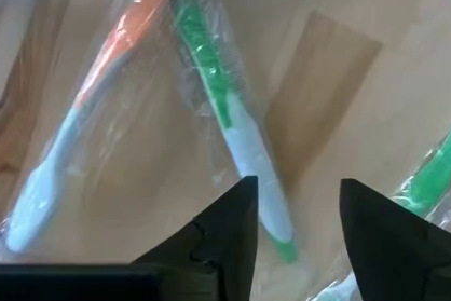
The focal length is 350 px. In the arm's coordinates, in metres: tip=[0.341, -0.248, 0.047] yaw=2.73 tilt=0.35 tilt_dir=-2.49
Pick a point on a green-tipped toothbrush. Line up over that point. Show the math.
Green-tipped toothbrush: at (249, 153)
Where the gripper would land: (282, 182)
Gap right in the picture ≈ -0.012 m
Gap up in the picture ≈ 0.011 m
Picture right, in the arm's axes = (cos(yaw), sin(yaw)) = (cos(2.73), sin(2.73)) = (-0.916, 0.400)
Picture up, in the arm's axes = (-sin(yaw), cos(yaw)) = (-0.400, -0.916)
Move = gap right × picture right + gap up × picture up = -0.012 × (-0.916, 0.400) + 0.011 × (-0.400, -0.916) = (0.007, -0.015) m
New position = tip + move = (0.341, -0.248) + (0.007, -0.015) = (0.348, -0.263) m
Distance to move = √(0.007² + (-0.015)²) = 0.017 m
Lined up to begin with (within 0.02 m)? 0.017 < 0.02, so yes
